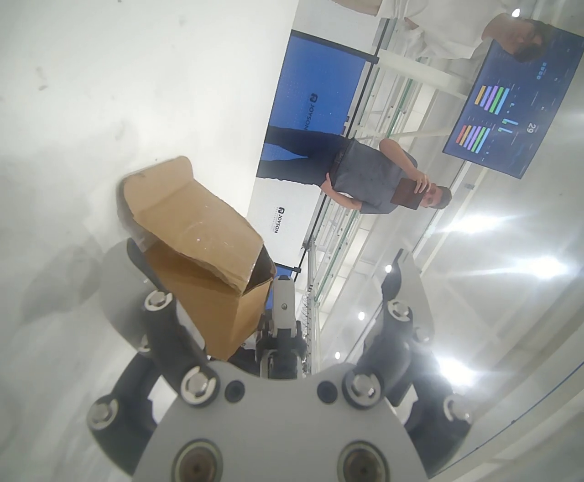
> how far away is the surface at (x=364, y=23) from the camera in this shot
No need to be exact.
2.2 m
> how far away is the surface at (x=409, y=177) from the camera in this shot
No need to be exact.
1.4 m
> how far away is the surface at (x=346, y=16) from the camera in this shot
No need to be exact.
2.2 m
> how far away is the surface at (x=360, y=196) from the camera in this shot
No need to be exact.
1.7 m
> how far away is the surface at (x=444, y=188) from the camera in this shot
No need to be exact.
1.5 m
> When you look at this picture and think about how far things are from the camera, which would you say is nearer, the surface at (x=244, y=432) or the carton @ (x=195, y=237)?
The surface at (x=244, y=432)
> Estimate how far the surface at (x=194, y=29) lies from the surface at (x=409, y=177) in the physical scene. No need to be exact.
1.5 m
